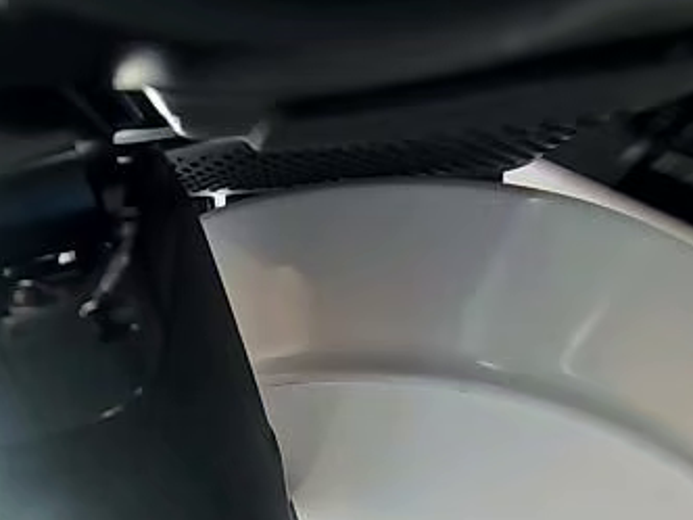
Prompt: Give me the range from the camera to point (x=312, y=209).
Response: Around 11.1 centimetres.

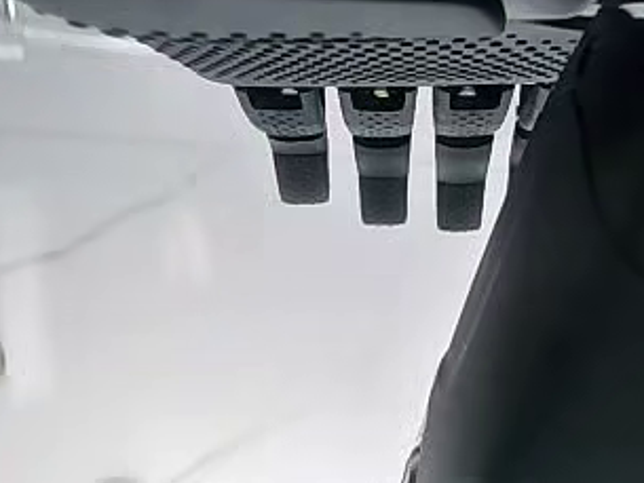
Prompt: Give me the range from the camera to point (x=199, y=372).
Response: Around 109.0 centimetres.

